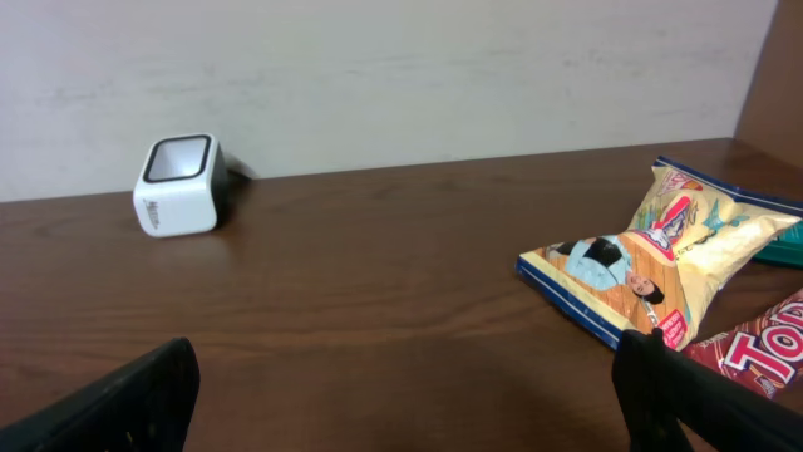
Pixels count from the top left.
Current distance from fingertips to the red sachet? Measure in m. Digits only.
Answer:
0.299
